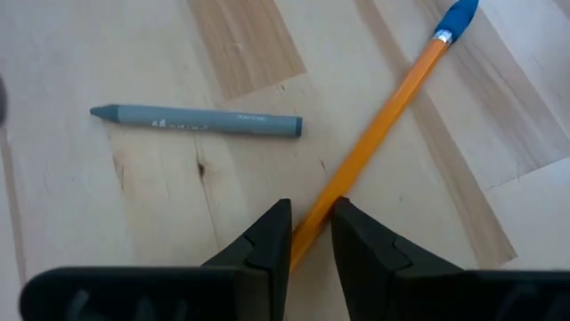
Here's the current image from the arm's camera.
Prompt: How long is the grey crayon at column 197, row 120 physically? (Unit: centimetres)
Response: 6.8 cm

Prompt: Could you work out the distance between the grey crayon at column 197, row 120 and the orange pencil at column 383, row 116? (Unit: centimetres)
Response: 5.8 cm

